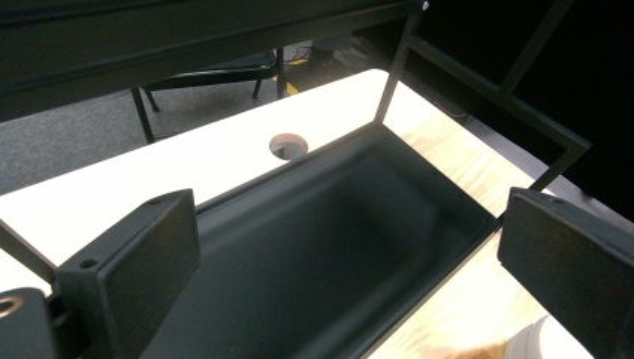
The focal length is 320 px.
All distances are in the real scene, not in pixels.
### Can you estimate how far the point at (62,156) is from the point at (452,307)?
About 1.459 m

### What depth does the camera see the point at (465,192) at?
About 0.386 m

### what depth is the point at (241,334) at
About 0.256 m

